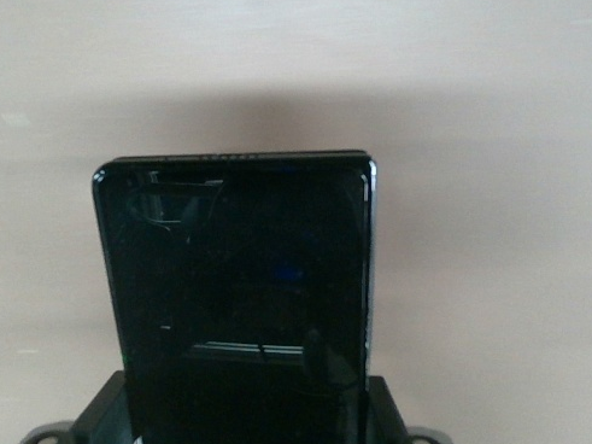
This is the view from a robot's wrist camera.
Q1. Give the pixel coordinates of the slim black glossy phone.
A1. x=239, y=293

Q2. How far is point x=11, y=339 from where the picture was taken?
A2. 21.9 cm

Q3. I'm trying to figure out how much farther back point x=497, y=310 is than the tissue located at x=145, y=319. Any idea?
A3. not in frame

